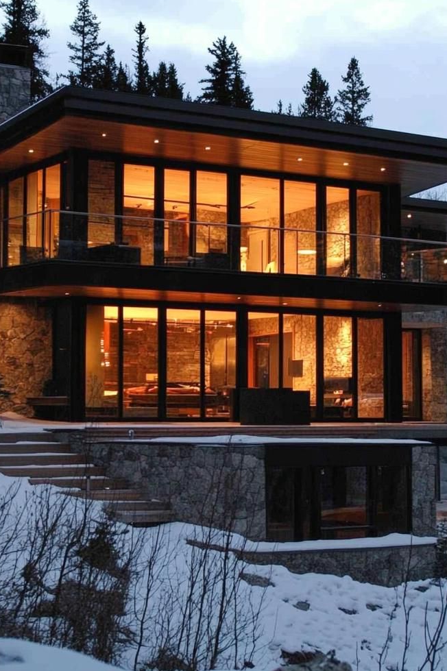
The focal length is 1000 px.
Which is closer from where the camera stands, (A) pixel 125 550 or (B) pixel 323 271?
(A) pixel 125 550

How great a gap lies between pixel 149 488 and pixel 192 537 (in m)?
2.01

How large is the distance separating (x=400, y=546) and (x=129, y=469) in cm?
459

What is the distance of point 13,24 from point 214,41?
994 centimetres

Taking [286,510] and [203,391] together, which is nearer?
[286,510]

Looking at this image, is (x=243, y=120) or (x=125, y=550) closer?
(x=125, y=550)

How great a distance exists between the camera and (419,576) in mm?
15480

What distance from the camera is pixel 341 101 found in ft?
196

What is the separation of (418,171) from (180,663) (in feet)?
59.0

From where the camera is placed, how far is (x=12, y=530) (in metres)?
9.01

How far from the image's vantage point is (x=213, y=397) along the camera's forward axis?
71.8 ft

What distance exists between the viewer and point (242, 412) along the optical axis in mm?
20021

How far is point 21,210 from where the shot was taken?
22.9 meters

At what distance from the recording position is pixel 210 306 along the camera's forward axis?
22.1m

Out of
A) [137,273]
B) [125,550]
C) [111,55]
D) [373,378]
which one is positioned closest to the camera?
[125,550]

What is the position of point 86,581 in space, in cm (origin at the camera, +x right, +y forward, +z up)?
(-111, 804, -198)

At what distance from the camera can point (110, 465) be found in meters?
16.9

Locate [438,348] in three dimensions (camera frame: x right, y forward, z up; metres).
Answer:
(5.73, 26.46, -0.35)

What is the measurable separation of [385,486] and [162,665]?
981 cm

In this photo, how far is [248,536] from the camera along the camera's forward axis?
49.0 ft

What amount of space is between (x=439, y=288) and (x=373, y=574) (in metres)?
9.19

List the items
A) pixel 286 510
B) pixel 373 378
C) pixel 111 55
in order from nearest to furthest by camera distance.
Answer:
pixel 286 510 → pixel 373 378 → pixel 111 55

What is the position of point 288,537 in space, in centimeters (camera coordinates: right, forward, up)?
(101, 1548, -315)
